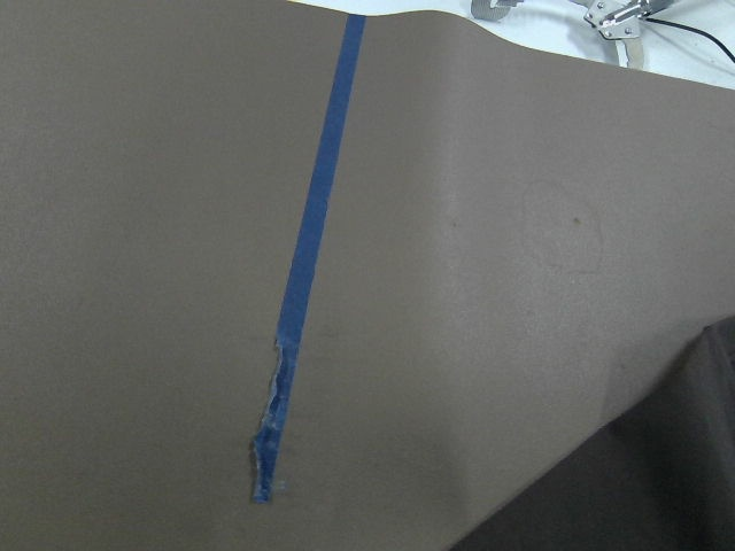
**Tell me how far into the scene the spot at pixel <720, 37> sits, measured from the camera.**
approximately 507mm

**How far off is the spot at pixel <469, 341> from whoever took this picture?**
approximately 217mm

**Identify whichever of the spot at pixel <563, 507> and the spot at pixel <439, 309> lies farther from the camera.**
the spot at pixel <439, 309>

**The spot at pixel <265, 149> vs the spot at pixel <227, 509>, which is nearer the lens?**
the spot at pixel <227, 509>

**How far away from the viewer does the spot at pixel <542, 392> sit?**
approximately 211mm

